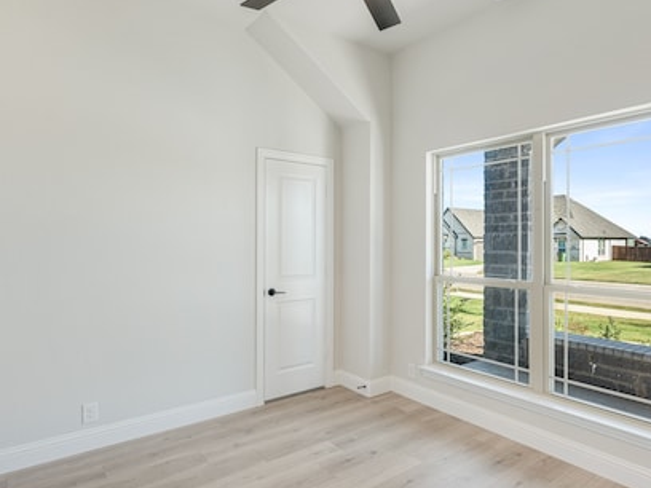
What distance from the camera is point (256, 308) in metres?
3.74

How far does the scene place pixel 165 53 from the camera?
3283mm

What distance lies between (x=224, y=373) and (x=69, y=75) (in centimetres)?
237

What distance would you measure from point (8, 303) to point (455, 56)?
3.55m

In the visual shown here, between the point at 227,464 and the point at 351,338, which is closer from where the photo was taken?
the point at 227,464

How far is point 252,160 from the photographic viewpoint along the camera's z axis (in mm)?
3698

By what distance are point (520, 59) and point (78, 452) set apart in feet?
13.0

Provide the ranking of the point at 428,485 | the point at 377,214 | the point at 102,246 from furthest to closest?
the point at 377,214, the point at 102,246, the point at 428,485

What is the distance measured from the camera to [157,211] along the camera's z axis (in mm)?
3254

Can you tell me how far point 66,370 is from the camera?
2941 mm

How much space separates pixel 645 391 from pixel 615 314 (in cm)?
47

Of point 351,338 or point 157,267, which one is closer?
point 157,267

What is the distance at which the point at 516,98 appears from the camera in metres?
3.05

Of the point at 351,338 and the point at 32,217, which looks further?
the point at 351,338

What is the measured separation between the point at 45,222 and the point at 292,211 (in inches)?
72.3

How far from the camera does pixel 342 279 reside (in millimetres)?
4250

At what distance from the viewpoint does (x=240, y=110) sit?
363cm

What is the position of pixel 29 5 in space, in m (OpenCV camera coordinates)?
(-1.82, -1.47, 2.82)

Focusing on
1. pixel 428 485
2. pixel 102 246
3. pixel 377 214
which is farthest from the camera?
pixel 377 214

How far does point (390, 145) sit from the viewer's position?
4.10 meters

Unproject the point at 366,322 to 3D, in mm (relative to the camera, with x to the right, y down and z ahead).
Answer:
(378, 715, 4001)

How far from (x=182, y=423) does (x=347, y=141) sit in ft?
9.12

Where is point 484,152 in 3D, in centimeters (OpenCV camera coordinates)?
(126, -73, 345)
